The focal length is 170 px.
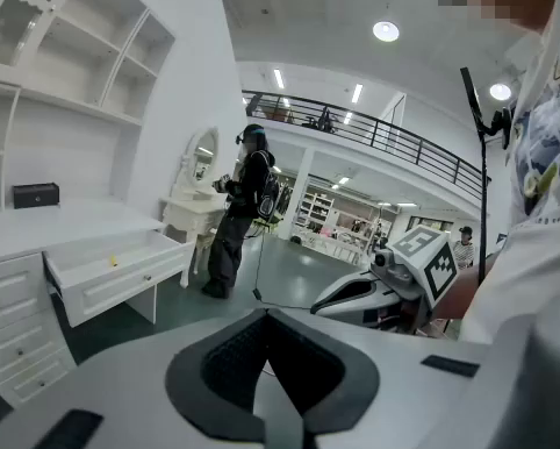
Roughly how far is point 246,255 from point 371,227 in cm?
513.4

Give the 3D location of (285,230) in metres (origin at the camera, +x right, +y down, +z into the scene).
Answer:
(0.136, 0.166, 4.515)

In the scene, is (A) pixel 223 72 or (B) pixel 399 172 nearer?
(A) pixel 223 72

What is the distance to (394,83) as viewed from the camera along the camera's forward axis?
329.9cm

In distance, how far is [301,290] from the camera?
2464mm

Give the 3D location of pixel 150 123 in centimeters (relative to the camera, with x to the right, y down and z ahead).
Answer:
(-94.7, -75.3, 99.8)

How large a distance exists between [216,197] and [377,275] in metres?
2.166

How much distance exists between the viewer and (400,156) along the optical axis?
12.399 ft

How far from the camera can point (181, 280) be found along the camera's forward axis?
4.999ft

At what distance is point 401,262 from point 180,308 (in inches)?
63.00

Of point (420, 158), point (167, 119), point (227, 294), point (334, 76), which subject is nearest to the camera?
point (167, 119)

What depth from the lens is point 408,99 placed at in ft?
12.117

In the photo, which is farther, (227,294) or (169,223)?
(227,294)

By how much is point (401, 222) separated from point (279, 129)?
219.30 inches

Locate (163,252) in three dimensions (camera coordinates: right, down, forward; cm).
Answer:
(-46.4, 11.5, 61.0)

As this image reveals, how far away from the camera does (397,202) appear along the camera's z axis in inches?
226.63

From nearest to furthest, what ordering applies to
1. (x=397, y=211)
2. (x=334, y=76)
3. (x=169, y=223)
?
(x=169, y=223) < (x=334, y=76) < (x=397, y=211)

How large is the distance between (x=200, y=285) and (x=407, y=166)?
15.430ft

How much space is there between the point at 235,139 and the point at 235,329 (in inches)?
105.69

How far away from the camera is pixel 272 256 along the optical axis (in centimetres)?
332.0

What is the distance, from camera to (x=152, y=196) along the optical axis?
1303mm

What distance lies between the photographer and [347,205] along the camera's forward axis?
245.87 inches

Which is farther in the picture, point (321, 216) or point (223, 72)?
point (321, 216)
